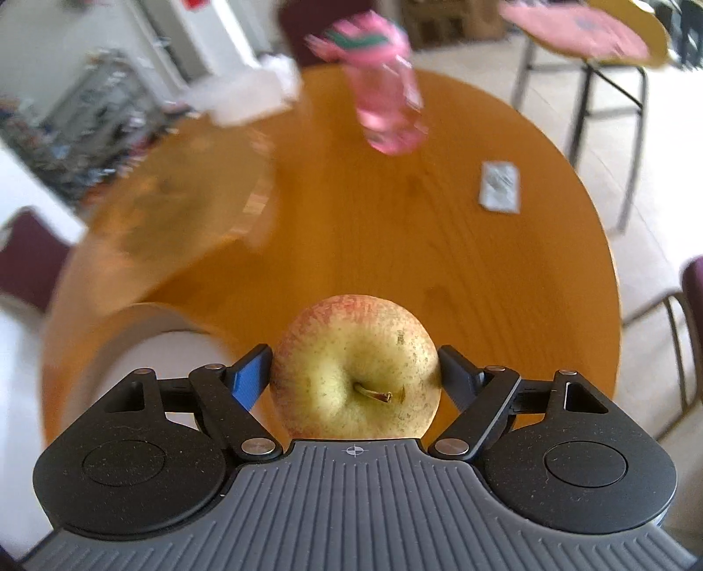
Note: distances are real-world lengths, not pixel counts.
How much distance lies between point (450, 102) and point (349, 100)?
171mm

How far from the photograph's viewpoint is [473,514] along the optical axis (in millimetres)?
40

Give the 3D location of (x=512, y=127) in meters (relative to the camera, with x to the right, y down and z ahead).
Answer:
(0.209, -0.210, 0.381)

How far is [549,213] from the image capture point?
1.003ft

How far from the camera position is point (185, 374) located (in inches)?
11.53

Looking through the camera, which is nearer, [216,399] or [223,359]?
[216,399]

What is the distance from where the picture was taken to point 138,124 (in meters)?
2.215

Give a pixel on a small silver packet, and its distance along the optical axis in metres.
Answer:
(500,187), 0.335 metres

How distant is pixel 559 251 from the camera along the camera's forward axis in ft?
0.930

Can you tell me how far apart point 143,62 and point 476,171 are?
3046 mm

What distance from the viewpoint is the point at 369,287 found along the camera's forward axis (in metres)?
0.317

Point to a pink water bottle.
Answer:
[387,101]

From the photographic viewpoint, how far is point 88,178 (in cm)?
246.6

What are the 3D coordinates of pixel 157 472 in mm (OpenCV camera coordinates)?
(-38, 36, 44)

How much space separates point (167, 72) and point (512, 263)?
308.4 cm

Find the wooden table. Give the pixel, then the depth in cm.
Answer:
(439, 245), 32.0 cm

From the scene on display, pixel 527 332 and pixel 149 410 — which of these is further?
pixel 527 332

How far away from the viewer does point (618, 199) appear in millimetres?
1107

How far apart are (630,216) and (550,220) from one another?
1262mm

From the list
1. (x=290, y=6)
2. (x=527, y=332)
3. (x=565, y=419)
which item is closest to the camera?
(x=565, y=419)

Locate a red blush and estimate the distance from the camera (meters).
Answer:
(342, 309), 0.123 meters
